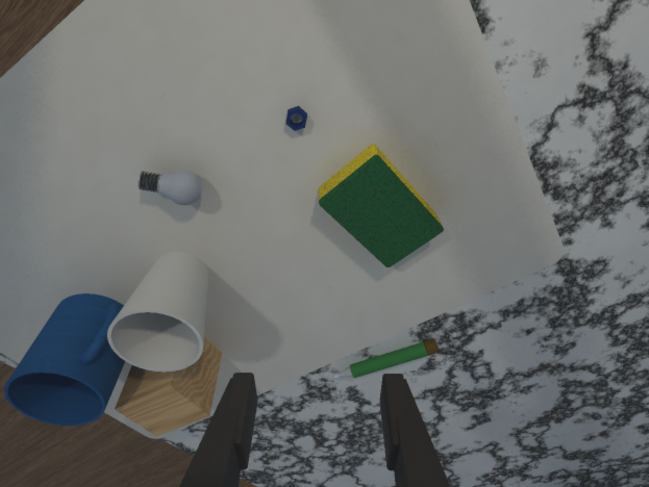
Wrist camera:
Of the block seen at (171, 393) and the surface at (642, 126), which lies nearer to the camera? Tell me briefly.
That's the surface at (642, 126).
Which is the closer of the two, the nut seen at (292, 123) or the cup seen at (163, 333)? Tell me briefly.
The nut sits closer.
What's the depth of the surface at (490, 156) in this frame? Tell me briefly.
38.0 centimeters or so.
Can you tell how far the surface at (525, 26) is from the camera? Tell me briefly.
Roughly 31.9 centimeters from the viewpoint.
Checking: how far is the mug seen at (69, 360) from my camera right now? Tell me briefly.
It's roughly 39.0 centimeters from the lens.
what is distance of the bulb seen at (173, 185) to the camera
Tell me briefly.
Estimated at 35.5 centimeters.
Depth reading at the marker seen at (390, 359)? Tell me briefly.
Around 51.9 centimeters.
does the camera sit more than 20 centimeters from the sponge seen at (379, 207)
yep
